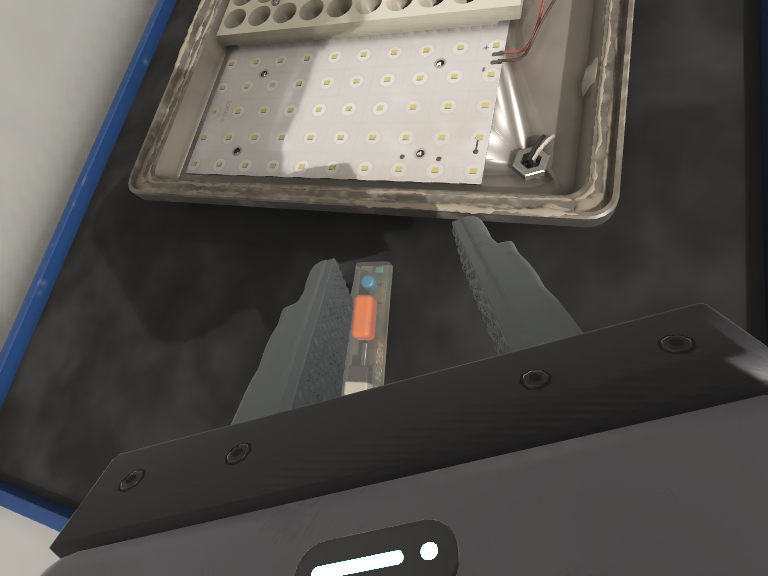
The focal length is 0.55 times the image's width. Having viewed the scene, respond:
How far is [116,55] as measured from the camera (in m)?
0.39

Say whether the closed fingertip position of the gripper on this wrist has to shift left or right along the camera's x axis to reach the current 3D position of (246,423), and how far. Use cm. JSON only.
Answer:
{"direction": "left", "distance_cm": 3.3}

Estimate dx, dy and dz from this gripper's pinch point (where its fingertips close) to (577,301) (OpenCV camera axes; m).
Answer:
(0.089, 0.017, 0.031)

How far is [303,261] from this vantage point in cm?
27.1

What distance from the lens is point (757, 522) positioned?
0.131ft

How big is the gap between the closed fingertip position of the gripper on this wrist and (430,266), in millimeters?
63

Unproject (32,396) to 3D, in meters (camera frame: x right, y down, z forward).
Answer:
(-0.244, 0.075, 0.301)

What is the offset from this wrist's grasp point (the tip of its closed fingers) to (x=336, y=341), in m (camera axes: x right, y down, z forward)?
(-0.023, 0.028, -0.036)

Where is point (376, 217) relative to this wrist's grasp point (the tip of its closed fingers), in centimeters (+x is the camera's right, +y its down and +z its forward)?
(-1.2, -3.3, 8.0)

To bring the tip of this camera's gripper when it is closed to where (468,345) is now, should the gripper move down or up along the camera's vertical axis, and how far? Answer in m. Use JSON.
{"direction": "down", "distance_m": 0.040}

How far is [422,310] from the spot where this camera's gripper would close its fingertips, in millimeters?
59

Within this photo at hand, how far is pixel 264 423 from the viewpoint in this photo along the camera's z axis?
7.9 centimetres

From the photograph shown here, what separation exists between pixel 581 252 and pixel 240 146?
0.23 meters

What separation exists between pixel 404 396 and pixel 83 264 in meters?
0.35

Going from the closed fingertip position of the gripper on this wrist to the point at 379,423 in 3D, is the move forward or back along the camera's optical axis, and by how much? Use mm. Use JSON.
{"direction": "back", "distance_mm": 116}

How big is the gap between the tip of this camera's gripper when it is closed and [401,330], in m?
0.06

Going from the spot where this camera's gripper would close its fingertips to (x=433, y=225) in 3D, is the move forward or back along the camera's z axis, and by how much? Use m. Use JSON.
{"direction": "forward", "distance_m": 0.067}

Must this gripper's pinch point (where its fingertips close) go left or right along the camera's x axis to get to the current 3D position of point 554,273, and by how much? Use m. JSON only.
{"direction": "right", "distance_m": 0.081}

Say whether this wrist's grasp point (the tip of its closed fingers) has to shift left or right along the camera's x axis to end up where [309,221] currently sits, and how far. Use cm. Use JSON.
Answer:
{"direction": "left", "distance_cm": 5.5}

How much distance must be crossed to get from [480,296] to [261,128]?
0.23 meters
